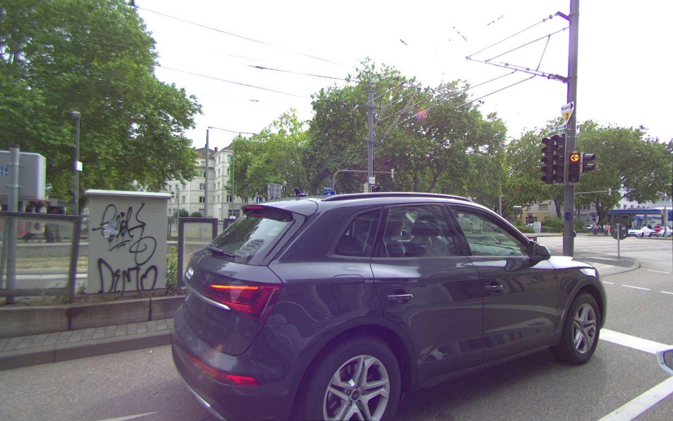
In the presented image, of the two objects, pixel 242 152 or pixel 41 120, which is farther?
pixel 242 152

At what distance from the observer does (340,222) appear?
231cm

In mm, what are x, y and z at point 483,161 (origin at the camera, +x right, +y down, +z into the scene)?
(17141, -5803, 40823)

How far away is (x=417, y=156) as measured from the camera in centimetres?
3567

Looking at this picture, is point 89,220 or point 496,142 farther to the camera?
point 496,142

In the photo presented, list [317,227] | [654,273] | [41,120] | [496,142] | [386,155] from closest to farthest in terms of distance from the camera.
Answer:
[317,227] < [654,273] < [41,120] < [386,155] < [496,142]

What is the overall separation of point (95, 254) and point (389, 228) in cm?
333

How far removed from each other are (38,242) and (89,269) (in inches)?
350

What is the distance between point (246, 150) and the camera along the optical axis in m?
70.6

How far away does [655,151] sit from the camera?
58.9 meters

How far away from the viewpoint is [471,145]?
147 feet

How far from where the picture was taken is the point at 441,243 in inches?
109

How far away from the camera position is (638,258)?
42.5 feet

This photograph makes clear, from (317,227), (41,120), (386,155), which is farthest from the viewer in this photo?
(386,155)

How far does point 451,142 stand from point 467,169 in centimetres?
325

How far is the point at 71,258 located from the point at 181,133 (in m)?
31.3

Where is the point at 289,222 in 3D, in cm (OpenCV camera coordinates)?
(-32, 6, 225)

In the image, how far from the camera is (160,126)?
99.7ft

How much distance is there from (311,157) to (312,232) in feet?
143

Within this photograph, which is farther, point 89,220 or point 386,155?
point 386,155

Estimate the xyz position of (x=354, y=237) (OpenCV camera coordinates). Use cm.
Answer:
(10, 16, 237)

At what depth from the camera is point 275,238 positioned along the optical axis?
2.07 meters

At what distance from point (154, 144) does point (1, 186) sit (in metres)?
29.8
